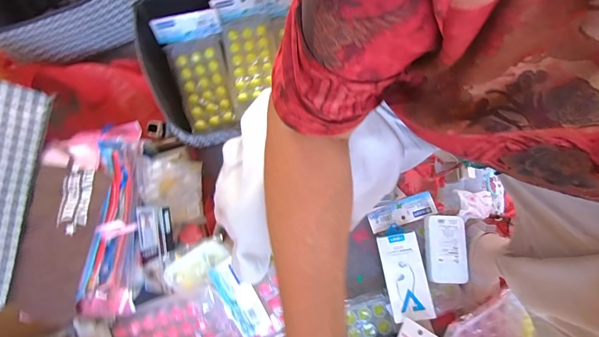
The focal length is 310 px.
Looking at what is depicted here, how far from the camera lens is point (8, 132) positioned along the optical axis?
0.58 metres

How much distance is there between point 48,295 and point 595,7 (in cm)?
75.5

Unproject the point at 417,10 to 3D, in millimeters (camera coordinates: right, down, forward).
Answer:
(52, -70, 138)

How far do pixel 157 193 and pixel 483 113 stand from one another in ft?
1.93

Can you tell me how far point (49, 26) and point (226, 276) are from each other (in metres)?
0.65

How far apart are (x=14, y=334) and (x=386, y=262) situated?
87.1 centimetres

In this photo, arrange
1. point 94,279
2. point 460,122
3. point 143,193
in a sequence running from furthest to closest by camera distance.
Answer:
point 143,193 > point 94,279 > point 460,122

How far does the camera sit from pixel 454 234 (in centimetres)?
66.4

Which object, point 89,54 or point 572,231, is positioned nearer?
point 572,231

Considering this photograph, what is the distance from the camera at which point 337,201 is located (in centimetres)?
23.9

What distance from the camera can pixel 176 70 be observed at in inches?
28.70

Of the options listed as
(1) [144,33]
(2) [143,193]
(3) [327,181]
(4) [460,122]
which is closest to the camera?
(4) [460,122]

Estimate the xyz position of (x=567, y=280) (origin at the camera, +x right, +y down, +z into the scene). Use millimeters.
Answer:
(272, 114, 319)

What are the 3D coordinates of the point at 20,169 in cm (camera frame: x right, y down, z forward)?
(-52.0, 0.3, 59.1)

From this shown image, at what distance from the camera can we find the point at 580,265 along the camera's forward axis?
12.39 inches

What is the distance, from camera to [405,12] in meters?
0.14

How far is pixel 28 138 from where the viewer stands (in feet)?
1.98

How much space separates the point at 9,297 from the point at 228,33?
67.0cm

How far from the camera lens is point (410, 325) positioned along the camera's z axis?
62.2 cm

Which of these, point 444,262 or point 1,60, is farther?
point 1,60

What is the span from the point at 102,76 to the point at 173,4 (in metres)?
0.26

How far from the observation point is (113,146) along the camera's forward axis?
0.62 metres

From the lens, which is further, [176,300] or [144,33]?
[144,33]
